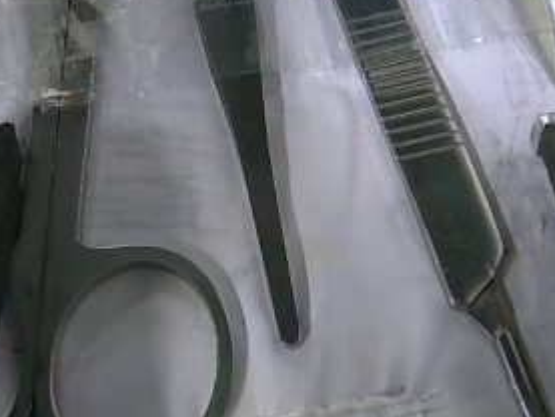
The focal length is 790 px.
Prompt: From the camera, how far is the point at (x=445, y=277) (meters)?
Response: Estimated at 0.095 meters.

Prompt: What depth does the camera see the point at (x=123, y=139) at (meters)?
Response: 0.102 meters, roughly.

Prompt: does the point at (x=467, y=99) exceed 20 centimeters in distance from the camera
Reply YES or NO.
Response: NO

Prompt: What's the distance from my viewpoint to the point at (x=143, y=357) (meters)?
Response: Roughly 0.092 meters from the viewpoint.

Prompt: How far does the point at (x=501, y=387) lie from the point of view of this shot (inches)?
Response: Approximately 3.6 inches.

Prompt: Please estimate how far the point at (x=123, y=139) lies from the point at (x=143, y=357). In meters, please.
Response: Just about 0.028 meters.

